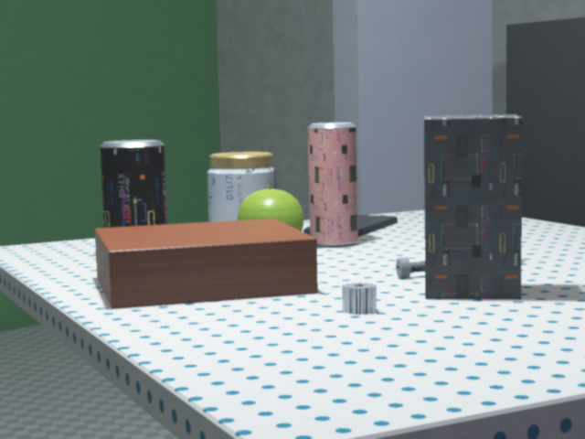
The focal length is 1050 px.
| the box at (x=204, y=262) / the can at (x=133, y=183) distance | 23.4 centimeters |
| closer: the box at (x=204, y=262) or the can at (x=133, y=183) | the box |
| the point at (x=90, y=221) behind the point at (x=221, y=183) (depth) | 323.4 centimeters |
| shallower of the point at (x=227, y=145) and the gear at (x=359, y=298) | the gear at (x=359, y=298) |
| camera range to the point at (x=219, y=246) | 86.9 centimeters |
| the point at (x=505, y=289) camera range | 85.1 centimeters |
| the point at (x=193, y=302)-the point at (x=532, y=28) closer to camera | the point at (x=193, y=302) |
